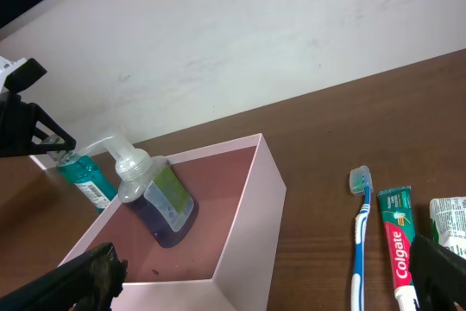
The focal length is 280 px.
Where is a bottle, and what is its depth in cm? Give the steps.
Pixel: (77, 167)
Edge pixels: (73, 183), (94, 162)
Size in the image = sqrt((94 - 73)^2 + (183 - 162)^2) = 30 px
Actual size: about 4.6 cm
Depth = focal length * actual size / size in the image = 280 * 4.6 / 30 = 42.9 cm
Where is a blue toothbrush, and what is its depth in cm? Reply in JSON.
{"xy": [361, 184], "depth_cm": 32.0}
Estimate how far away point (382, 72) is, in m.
0.56
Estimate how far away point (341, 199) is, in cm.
32.9
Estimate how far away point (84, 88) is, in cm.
72.9
